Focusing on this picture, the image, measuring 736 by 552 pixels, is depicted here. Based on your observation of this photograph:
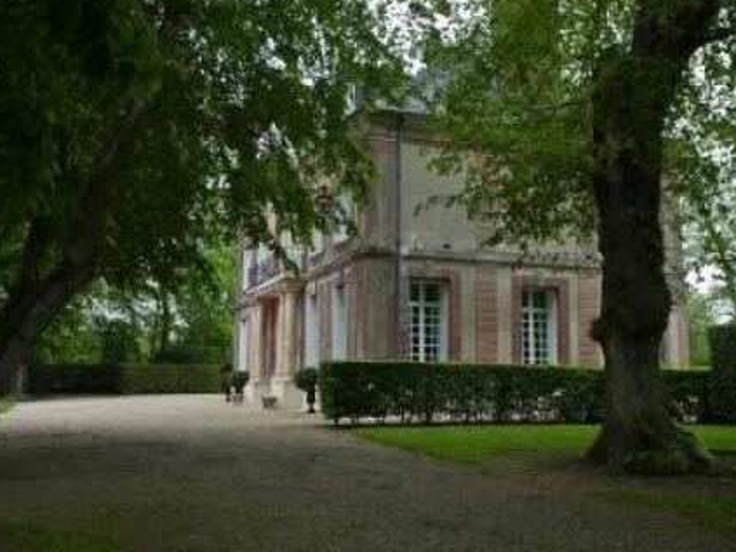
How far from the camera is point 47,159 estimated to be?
5.65 metres

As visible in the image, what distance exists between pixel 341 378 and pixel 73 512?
1101cm

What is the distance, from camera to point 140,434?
18512mm

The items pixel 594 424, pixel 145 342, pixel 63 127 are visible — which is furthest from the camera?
pixel 145 342

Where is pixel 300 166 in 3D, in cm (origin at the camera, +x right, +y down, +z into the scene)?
(-113, -183, 1609)

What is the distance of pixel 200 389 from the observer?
4902cm

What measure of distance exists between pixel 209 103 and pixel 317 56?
1.79 meters

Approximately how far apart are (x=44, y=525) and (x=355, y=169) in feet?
27.8

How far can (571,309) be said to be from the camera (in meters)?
26.6

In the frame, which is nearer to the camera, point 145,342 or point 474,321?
point 474,321

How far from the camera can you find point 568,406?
21.2m

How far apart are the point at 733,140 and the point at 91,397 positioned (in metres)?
35.6

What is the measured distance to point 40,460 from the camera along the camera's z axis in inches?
520

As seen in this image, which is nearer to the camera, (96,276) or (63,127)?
(63,127)

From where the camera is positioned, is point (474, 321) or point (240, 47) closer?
point (240, 47)

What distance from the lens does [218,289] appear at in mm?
17034

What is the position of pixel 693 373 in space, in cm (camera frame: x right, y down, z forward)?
(745, 223, 2221)

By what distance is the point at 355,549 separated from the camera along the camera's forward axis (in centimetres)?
677

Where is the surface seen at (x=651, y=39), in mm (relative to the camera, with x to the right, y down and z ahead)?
(3539, -2953, 12000)

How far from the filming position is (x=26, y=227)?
15.5 m

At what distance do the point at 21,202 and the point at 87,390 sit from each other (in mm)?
43993

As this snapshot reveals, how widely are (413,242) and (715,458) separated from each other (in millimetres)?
13210

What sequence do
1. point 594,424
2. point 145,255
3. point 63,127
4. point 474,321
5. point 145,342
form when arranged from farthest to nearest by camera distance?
point 145,342 > point 474,321 > point 594,424 > point 145,255 > point 63,127
